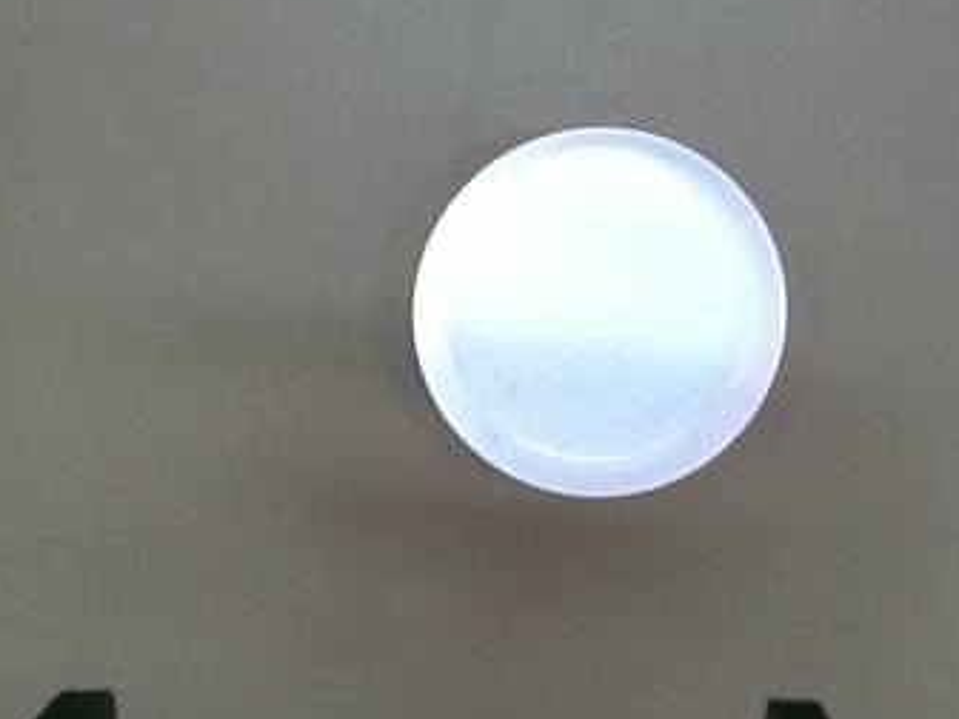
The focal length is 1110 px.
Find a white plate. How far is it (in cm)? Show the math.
Location: (603, 312)
Edge pixels: (415, 312), (786, 312)
Apparent size = 786 − 415 = 371 px
Physical size ≈ 18.3 cm
Depth = focal length × physical size / apparent size = 1110 × 18.3 / 371 = 54.8 cm
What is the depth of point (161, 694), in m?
0.593
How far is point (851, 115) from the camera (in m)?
0.544
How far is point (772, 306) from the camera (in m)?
0.546
